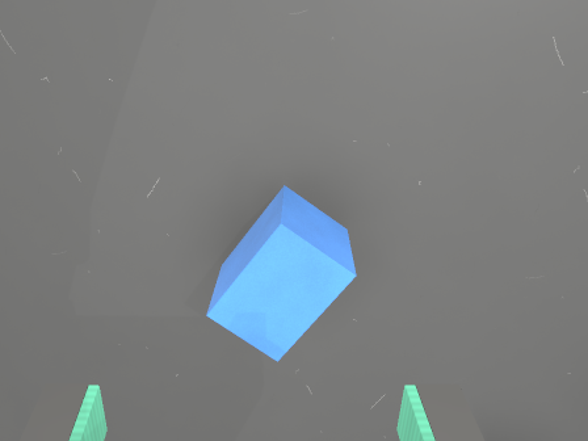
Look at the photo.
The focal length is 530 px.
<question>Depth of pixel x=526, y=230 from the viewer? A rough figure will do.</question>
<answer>About 27 centimeters</answer>
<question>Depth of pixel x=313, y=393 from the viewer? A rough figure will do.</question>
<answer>About 31 centimeters</answer>
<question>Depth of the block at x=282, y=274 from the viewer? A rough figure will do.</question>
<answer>About 22 centimeters</answer>
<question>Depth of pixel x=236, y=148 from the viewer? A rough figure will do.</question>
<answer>About 25 centimeters</answer>
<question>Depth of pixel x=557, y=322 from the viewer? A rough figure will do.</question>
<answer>About 28 centimeters</answer>
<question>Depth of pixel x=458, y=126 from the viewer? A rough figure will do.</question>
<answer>About 25 centimeters</answer>
